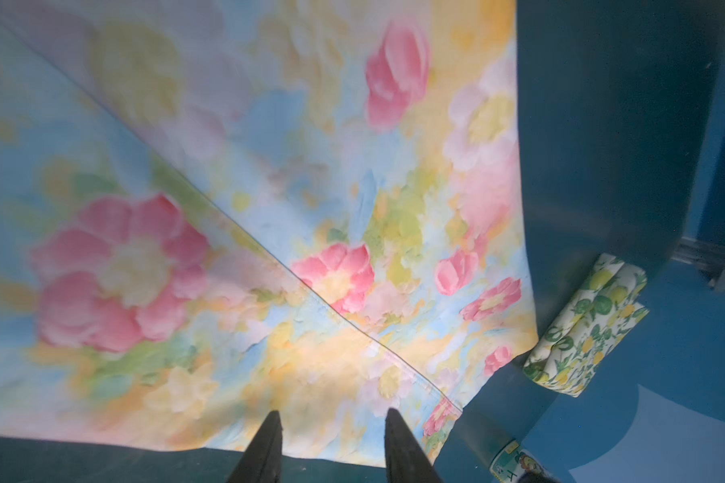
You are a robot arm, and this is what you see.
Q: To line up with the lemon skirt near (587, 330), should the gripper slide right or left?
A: right
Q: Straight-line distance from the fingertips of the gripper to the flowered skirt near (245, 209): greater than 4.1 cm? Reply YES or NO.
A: YES
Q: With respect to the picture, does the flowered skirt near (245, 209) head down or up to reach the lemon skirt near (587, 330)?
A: down
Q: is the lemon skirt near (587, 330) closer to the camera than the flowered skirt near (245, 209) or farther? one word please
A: farther
